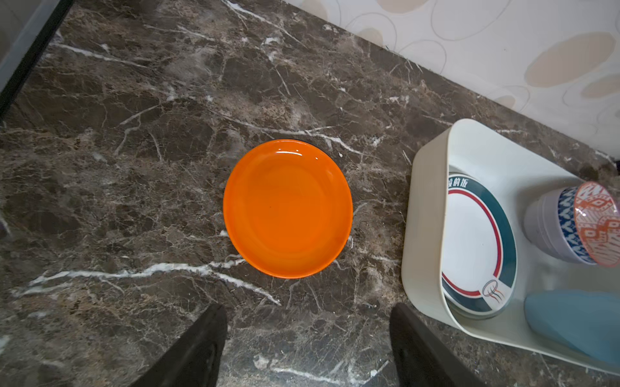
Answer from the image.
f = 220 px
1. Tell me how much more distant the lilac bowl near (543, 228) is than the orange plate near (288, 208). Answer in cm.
7.9 centimeters.
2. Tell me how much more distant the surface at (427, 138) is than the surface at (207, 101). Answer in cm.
9.8 centimeters.
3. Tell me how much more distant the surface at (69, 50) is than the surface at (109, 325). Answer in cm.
4.1 centimeters.
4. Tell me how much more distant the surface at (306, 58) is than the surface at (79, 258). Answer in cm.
13.0 centimeters.
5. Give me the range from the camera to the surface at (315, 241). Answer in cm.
26.0 centimeters.
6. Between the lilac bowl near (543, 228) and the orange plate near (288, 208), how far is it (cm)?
40.6 centimeters.
